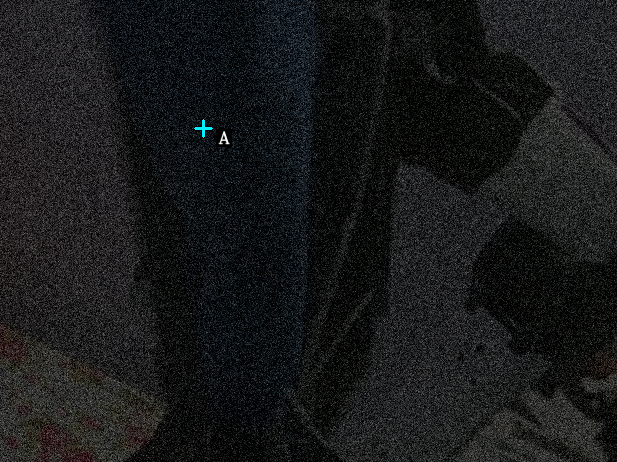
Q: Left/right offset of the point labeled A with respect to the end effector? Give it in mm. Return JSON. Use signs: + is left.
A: {"left_mm": 4}
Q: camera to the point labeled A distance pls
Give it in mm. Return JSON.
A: {"value_mm": 103}
